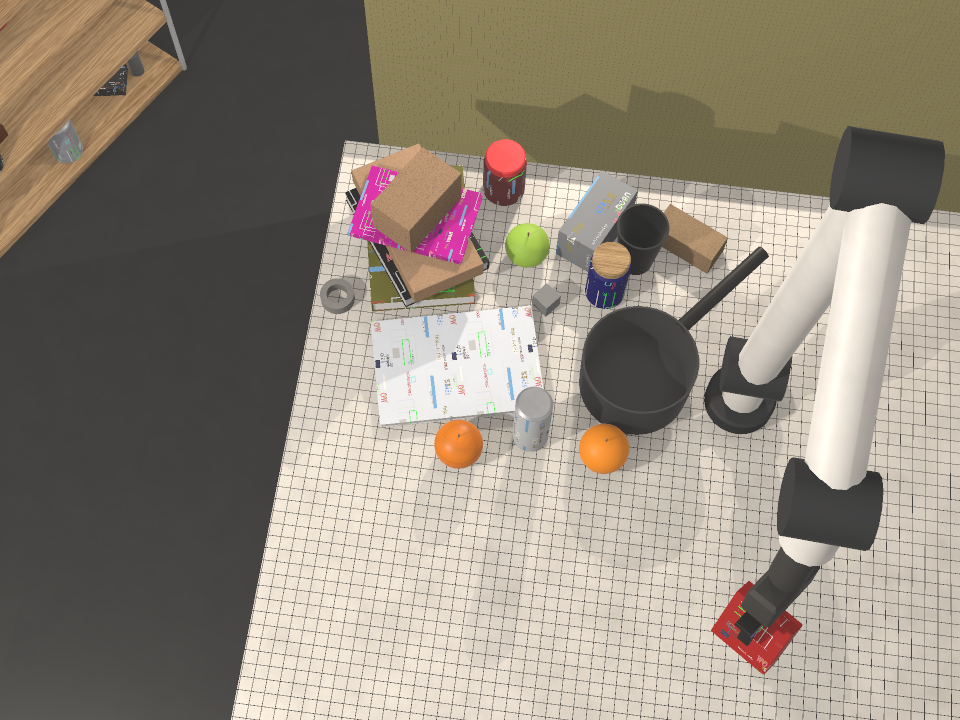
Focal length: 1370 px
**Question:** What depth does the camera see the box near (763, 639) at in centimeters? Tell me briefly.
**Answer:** It's roughly 154 cm from the lens.

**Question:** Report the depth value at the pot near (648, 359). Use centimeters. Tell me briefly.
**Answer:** Roughly 209 cm from the viewpoint.

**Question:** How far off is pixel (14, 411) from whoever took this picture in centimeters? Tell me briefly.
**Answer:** Depth: 279 cm.

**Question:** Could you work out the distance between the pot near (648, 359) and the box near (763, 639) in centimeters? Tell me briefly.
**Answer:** They're about 63 cm apart.

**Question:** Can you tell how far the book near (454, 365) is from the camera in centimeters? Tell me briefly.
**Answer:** 207 cm, roughly.

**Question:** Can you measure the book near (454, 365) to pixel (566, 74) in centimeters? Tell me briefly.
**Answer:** Roughly 66 cm in a straight line.

